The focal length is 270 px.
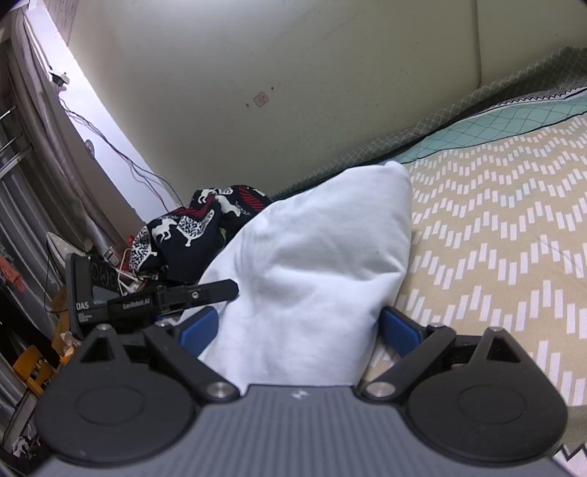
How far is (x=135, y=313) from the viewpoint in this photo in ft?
0.64

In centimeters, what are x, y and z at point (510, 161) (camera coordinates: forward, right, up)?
(17.4, 18.7, 7.5)

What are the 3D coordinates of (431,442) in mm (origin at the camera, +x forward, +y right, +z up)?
(36, 25, -37)

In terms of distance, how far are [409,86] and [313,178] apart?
0.827 ft

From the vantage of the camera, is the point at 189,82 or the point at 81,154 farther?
the point at 81,154

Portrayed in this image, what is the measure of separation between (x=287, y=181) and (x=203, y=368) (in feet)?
1.84

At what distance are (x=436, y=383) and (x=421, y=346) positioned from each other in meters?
0.02

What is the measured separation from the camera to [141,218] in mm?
795

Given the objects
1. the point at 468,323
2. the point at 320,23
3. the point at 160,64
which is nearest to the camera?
the point at 468,323

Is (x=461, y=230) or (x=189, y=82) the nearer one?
(x=461, y=230)

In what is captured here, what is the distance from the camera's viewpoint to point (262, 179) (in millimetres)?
628

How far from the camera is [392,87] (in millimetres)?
351

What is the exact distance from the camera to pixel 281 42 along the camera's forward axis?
0.37 m

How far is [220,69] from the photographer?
0.46 meters

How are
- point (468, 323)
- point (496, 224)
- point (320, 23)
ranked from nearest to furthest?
point (468, 323)
point (496, 224)
point (320, 23)

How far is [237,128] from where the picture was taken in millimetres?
554

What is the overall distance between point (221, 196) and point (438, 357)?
0.46 metres

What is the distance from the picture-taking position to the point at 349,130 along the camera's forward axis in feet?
1.45

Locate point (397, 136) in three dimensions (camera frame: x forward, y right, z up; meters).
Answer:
(0.383, 0.157, 0.175)

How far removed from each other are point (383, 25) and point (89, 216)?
4.264 feet

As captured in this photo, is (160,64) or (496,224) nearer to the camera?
(496,224)

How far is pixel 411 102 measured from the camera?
0.35 metres

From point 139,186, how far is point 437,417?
0.98 meters
